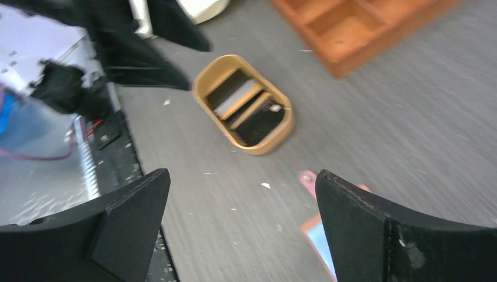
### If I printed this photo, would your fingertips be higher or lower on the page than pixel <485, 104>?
lower

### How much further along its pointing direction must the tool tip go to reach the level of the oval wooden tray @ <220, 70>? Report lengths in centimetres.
30.9

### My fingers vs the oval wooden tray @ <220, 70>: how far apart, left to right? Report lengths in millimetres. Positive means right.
-41

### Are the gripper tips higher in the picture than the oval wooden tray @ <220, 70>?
no

